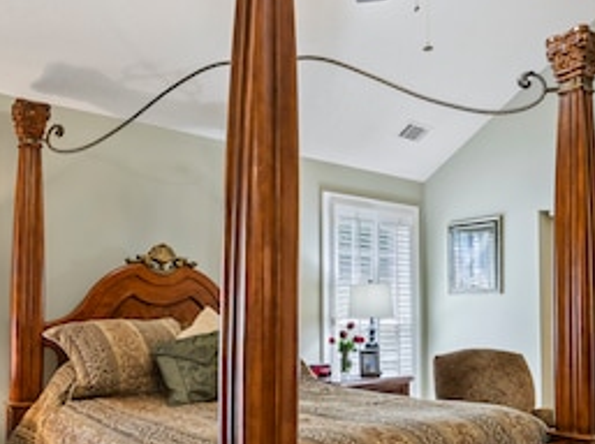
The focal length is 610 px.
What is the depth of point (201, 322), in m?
3.795
